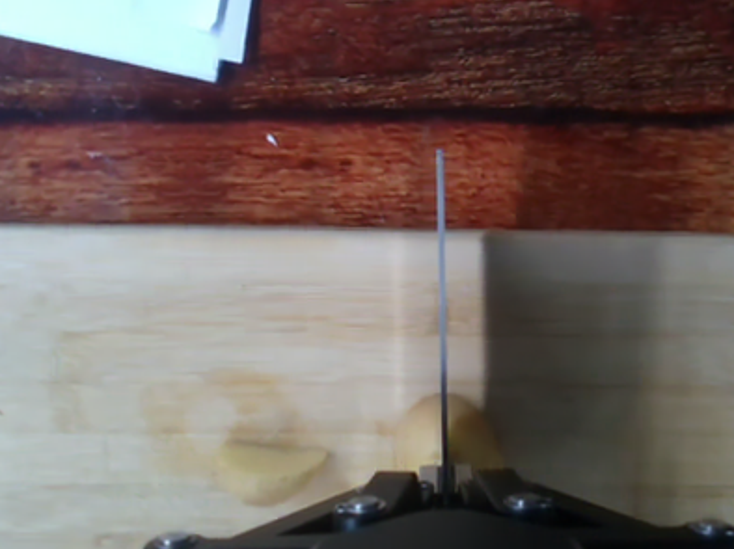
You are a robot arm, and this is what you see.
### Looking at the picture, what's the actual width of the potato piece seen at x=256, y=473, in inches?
0.8 inches

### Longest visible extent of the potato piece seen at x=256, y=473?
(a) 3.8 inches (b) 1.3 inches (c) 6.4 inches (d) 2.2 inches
b

